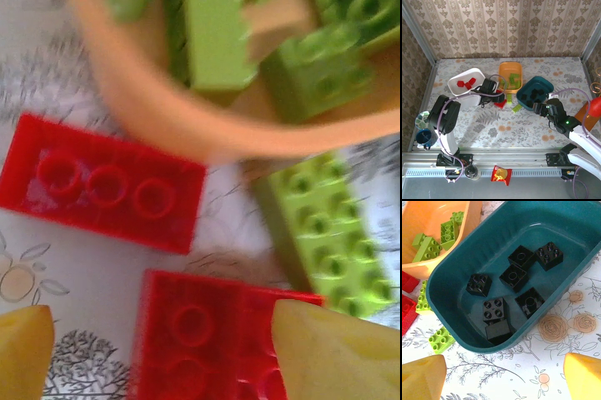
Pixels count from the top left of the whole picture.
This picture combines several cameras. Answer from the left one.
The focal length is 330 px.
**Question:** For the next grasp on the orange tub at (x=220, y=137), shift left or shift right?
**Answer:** The answer is right.

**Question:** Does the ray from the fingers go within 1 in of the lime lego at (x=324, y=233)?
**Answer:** no

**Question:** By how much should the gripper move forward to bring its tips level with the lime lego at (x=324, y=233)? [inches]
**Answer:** 1.3 in along the approach axis.

